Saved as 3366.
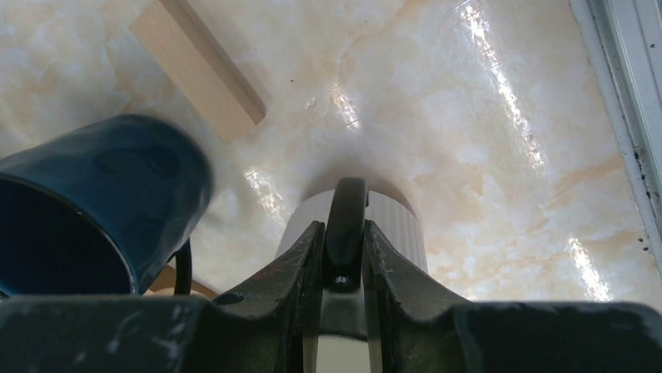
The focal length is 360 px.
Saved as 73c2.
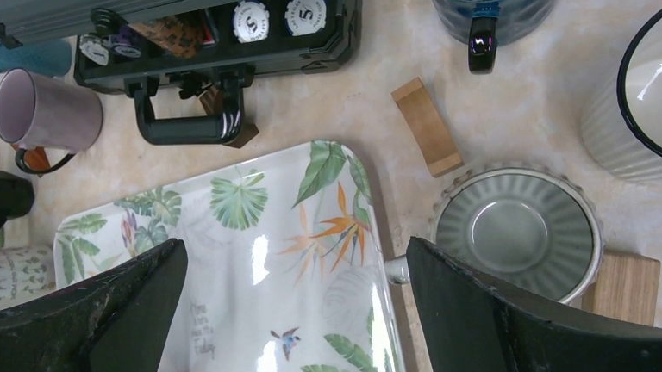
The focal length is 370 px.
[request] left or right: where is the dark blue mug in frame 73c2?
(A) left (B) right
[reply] (B)
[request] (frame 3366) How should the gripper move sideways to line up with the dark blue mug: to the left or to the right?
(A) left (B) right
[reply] (A)
